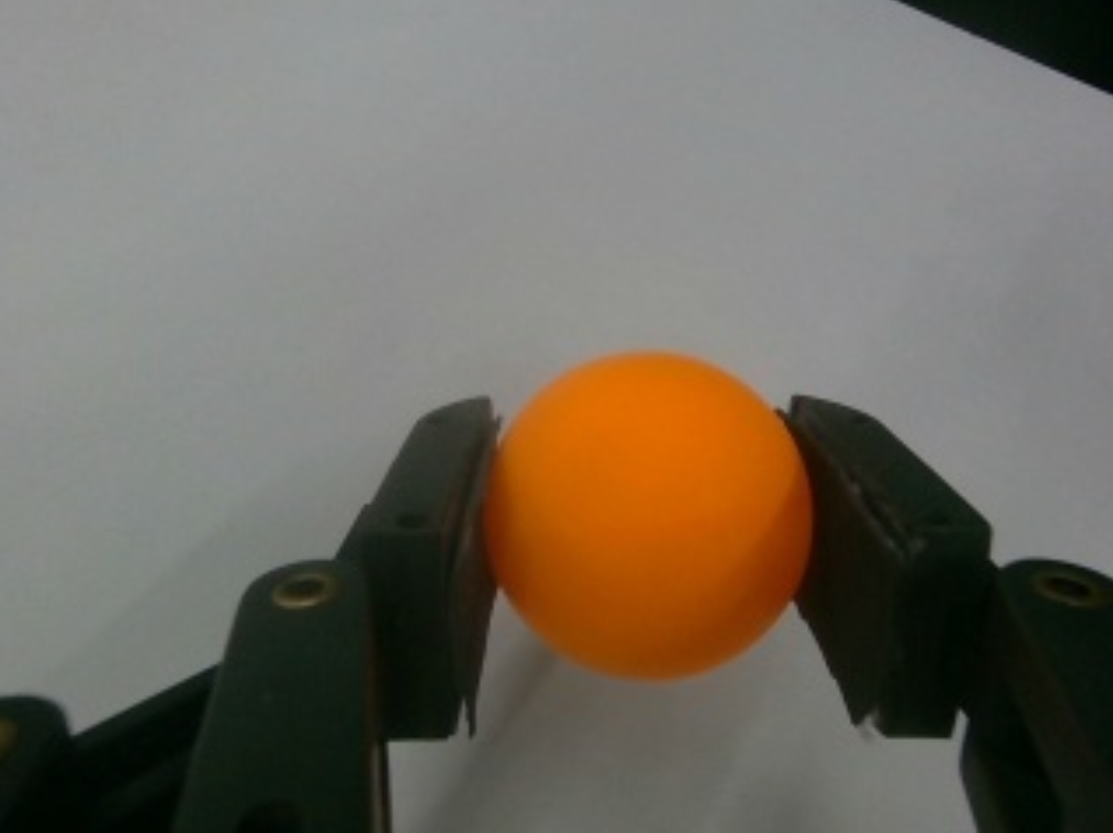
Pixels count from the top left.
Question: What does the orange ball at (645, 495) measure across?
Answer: Probably around 33 mm.

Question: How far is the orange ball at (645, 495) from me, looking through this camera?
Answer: It's about 68 mm away.

